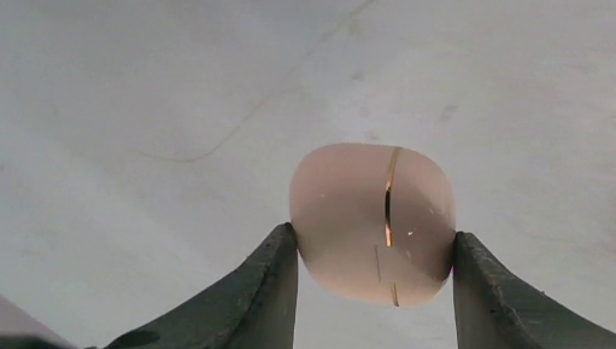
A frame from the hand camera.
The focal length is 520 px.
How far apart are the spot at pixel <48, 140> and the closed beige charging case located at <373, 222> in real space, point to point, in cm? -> 22.3 cm
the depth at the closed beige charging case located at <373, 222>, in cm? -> 12.7 cm
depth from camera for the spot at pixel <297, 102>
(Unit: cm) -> 22.0 cm
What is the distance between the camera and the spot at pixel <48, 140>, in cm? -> 29.1 cm
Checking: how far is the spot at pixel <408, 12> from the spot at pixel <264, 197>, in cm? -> 12.1 cm
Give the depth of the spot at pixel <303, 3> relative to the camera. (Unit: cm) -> 19.2 cm
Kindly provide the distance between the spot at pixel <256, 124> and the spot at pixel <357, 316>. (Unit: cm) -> 13.3 cm
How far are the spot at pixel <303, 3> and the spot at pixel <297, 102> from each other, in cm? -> 4.3 cm
